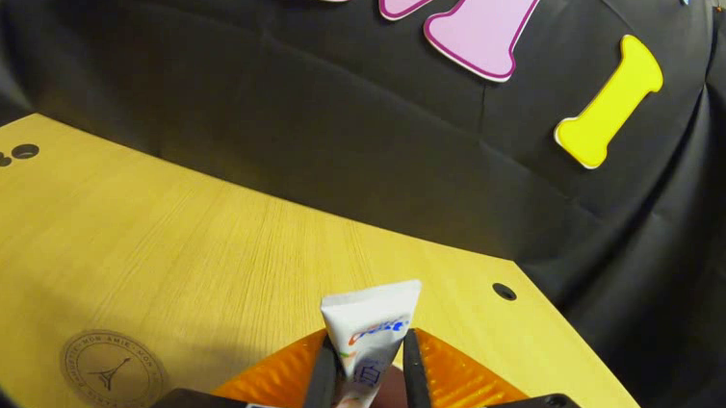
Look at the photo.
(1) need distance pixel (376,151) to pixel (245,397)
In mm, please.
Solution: Approximately 387 millimeters.
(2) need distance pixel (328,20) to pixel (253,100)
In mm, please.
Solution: Approximately 150 millimeters.
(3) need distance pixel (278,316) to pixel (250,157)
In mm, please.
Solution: Approximately 262 millimeters.
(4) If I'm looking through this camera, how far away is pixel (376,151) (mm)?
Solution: Approximately 428 millimeters.
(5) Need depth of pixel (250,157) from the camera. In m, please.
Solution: Approximately 0.420 meters.
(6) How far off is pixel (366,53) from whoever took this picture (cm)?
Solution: Approximately 33.7 centimeters.
